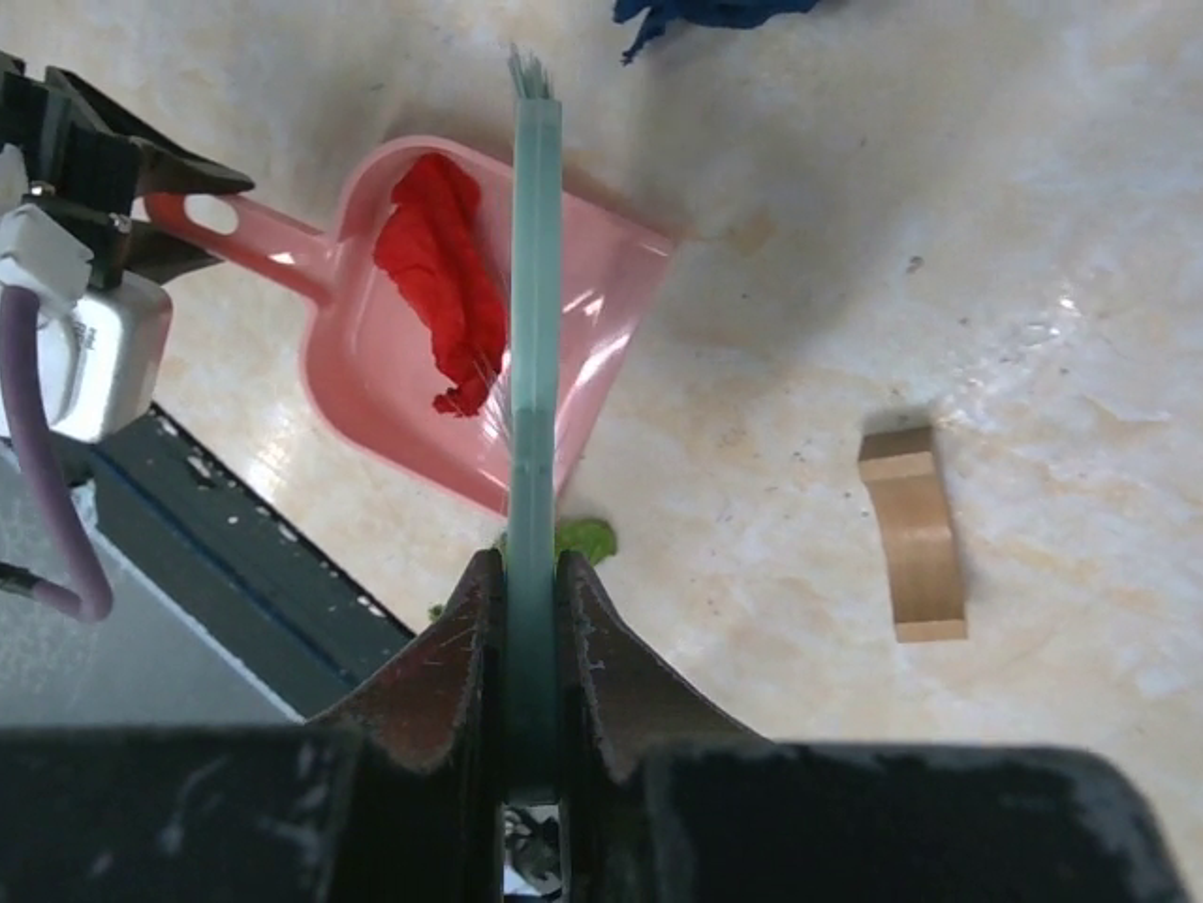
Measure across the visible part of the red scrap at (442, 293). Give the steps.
Real size ≈ 10.4 cm
Opposite edges: (413, 165), (470, 414)
Apparent size = √((470 − 413)² + (414 − 165)²) = 255 px
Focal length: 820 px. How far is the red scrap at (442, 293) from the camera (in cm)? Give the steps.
Depth = focal length × real size / apparent size = 820 × 10.4 / 255 = 33.4 cm
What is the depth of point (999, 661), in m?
0.318
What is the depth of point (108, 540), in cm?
52.3
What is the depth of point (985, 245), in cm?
26.6
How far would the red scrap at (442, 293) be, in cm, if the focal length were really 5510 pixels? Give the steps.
Depth = focal length × real size / apparent size = 5510 × 10.4 / 255 = 224.7 cm
